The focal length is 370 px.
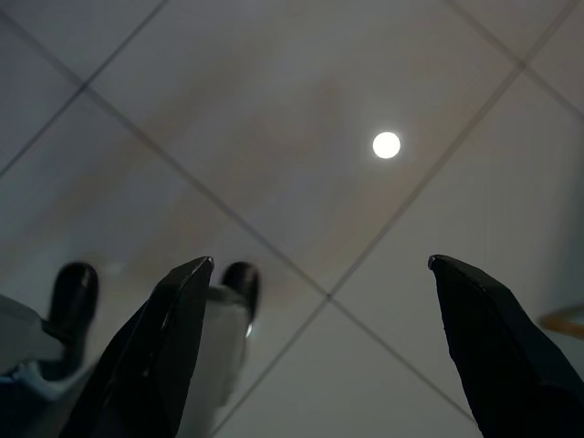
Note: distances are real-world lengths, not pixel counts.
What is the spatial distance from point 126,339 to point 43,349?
0.523 meters

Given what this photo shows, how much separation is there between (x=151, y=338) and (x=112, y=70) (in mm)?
635

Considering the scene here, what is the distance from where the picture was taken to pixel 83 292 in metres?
0.577

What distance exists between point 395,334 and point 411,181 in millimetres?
260

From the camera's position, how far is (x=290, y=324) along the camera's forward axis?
0.620m

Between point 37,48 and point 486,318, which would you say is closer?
point 486,318

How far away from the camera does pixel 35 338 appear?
0.459m

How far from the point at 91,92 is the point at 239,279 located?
1.252 ft

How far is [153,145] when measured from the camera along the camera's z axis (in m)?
0.597

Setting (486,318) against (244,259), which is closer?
(486,318)

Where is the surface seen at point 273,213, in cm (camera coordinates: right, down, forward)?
(-3.2, -0.3, 61.1)

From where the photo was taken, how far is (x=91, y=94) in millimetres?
591

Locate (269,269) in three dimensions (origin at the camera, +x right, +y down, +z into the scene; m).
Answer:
(-0.038, 0.091, 0.616)

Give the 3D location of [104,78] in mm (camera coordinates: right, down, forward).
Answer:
(-302, -218, 591)

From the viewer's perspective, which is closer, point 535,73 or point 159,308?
point 159,308

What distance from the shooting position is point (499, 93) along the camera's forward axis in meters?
0.628

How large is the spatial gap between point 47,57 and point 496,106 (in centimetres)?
74.2

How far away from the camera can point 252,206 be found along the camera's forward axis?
610 millimetres

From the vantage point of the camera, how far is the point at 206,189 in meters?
0.607

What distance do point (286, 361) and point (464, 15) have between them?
0.657m

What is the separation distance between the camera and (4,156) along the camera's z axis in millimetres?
596
